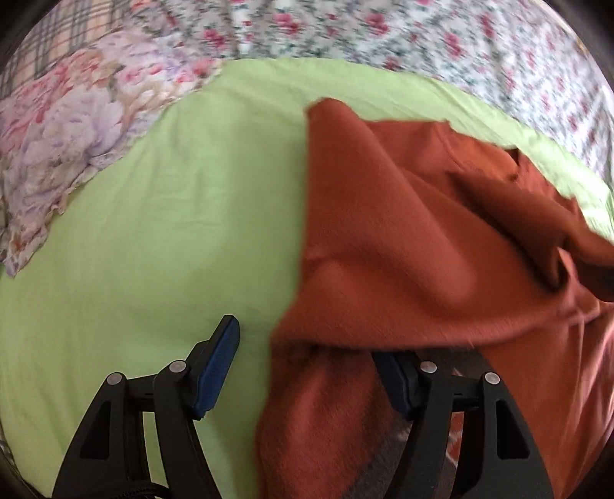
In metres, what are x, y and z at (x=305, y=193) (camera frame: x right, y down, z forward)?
(0.002, -0.057, 0.204)

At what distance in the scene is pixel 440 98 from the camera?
26.6cm

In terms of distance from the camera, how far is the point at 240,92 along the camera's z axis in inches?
10.47

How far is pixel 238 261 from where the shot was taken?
17.5 centimetres

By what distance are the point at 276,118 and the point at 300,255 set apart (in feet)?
0.592

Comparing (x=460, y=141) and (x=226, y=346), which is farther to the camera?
(x=460, y=141)

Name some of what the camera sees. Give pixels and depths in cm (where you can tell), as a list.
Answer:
- plaid fabric (69, 34)
- sweater (422, 250)
- light green sheet (153, 237): 18.3 cm
- pale purple floral cloth (65, 135)

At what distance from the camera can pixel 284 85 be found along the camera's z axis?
268 mm

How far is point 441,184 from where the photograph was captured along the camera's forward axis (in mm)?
179

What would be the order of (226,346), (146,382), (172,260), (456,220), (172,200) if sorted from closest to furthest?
1. (146,382)
2. (226,346)
3. (456,220)
4. (172,260)
5. (172,200)

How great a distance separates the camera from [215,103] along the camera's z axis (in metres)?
0.261

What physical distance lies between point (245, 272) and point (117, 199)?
192 millimetres

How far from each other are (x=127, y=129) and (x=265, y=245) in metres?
0.285

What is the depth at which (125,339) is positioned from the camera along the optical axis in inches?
5.43

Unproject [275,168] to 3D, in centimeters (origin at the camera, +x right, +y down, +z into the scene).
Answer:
(-2.6, -8.7, 21.7)

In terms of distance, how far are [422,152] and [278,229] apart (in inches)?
6.28

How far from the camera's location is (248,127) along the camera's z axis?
24.1 cm
